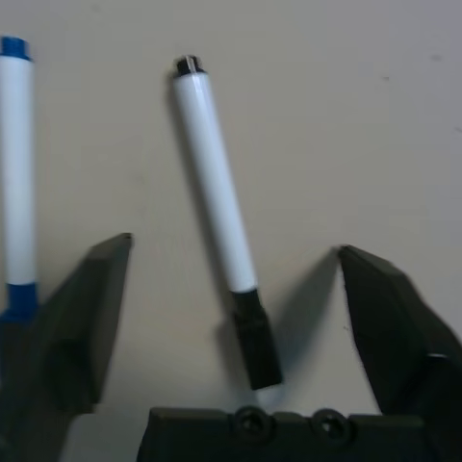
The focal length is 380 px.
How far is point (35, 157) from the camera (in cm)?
12.3
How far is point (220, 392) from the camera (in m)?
0.14
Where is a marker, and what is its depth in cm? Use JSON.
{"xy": [192, 82], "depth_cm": 11.7}
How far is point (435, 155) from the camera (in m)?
0.13
